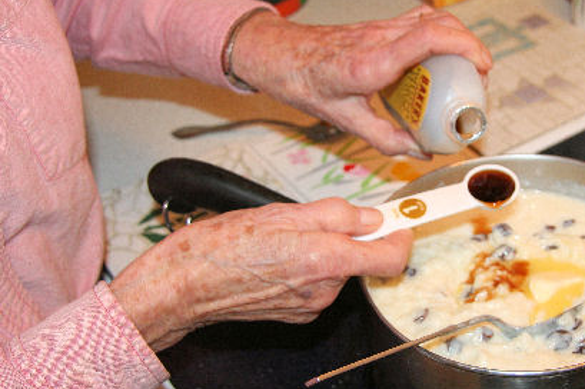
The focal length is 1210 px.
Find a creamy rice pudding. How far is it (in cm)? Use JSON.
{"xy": [529, 283], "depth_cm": 72.2}
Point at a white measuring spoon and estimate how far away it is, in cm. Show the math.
Pixel: (449, 199)
Edges: (355, 236), (517, 178)
Size in the image = sqrt((517 - 355)**2 + (236 - 178)**2) = 172 px
Physical size ~ 9.9 cm
Distance from the camera = focal length * physical size / size in the image = 1210 * 9.9 / 172 = 69.6 cm
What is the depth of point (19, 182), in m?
0.675
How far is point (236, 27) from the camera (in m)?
0.799
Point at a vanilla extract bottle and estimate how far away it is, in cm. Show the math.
Pixel: (439, 103)
Edges: (396, 82), (485, 126)
Size in the image = sqrt((485 - 396)**2 + (126 - 82)**2) = 99 px
Physical size ~ 5.8 cm
Distance from the camera = focal length * physical size / size in the image = 1210 * 5.8 / 99 = 70.9 cm
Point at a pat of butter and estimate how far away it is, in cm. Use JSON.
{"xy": [555, 286], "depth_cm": 72.0}
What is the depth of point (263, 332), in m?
0.773
